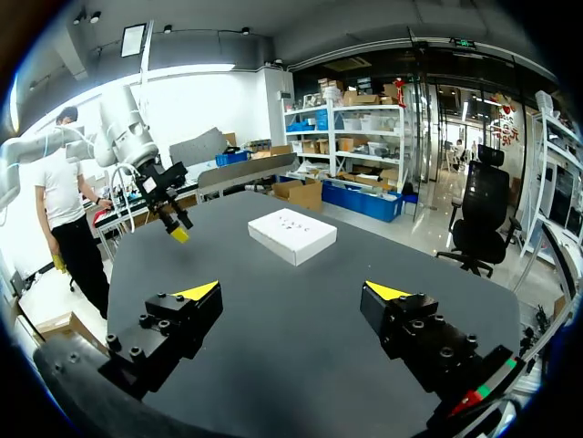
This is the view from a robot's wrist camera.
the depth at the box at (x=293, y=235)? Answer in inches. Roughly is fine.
18 in, roughly.
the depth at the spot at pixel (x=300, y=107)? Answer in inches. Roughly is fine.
130 in, roughly.
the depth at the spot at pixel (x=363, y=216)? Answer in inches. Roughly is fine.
90 in, roughly.
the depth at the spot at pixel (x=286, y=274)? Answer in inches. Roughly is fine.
15 in, roughly.
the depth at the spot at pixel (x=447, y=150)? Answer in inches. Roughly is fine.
152 in, roughly.
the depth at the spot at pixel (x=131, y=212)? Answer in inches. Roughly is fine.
42 in, roughly.
